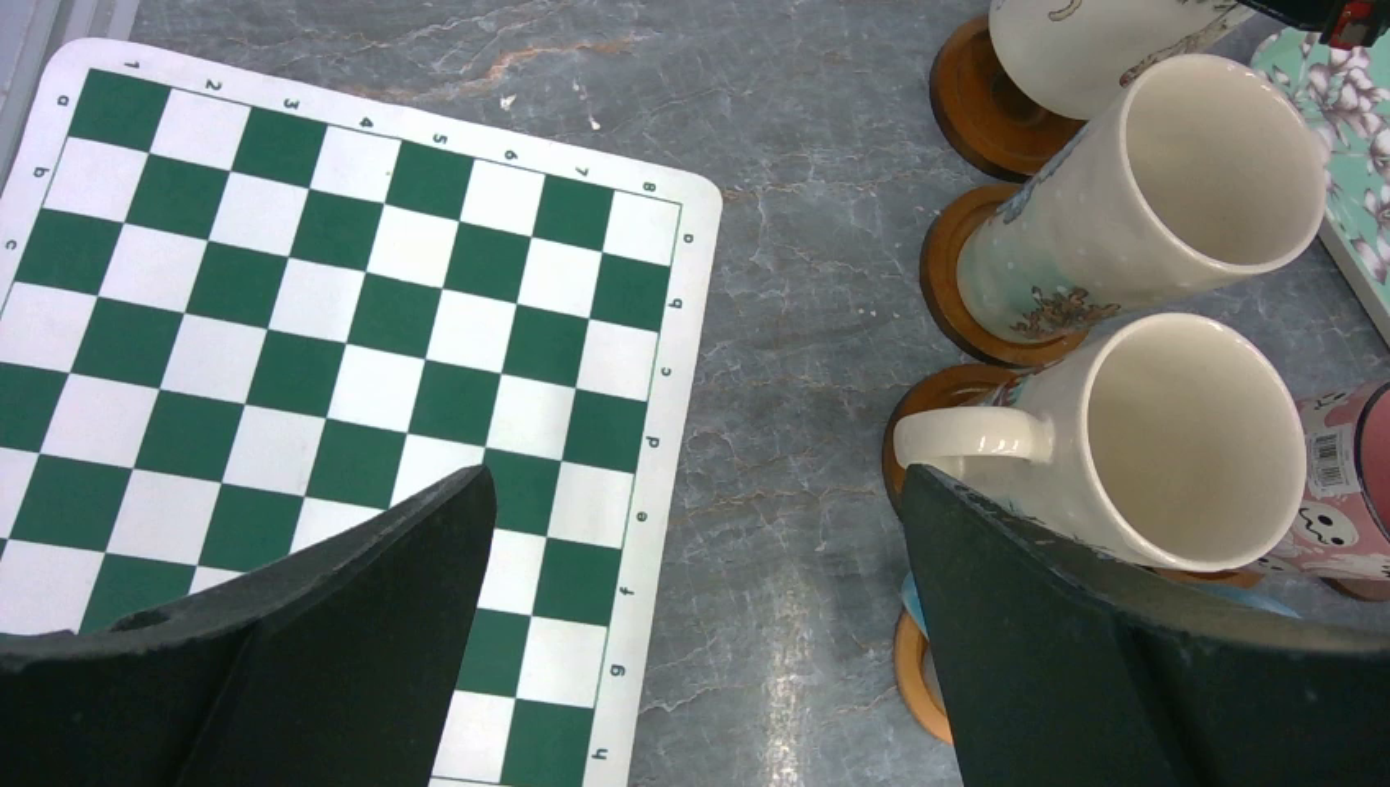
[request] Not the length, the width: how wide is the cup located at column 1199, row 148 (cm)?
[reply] It measures about 8.0cm.
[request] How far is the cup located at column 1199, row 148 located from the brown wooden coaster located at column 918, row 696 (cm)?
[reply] roughly 28.1cm
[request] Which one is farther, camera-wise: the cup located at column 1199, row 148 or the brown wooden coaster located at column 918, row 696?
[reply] The brown wooden coaster is farther.
